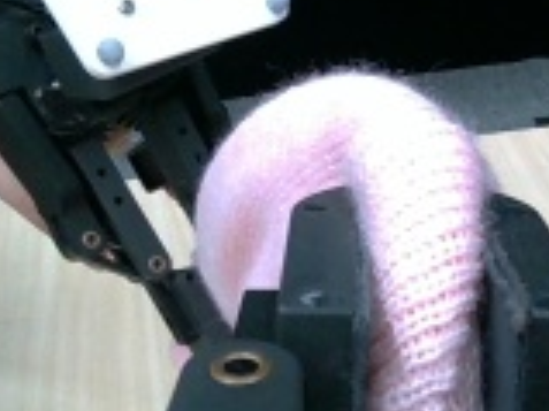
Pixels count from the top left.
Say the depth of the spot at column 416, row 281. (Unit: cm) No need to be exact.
~9 cm.
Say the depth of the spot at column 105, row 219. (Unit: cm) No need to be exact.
~24 cm.
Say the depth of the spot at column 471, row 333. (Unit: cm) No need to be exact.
~9 cm.
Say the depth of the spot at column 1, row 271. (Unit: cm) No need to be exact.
~47 cm.
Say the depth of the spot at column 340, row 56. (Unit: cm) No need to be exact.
~131 cm.
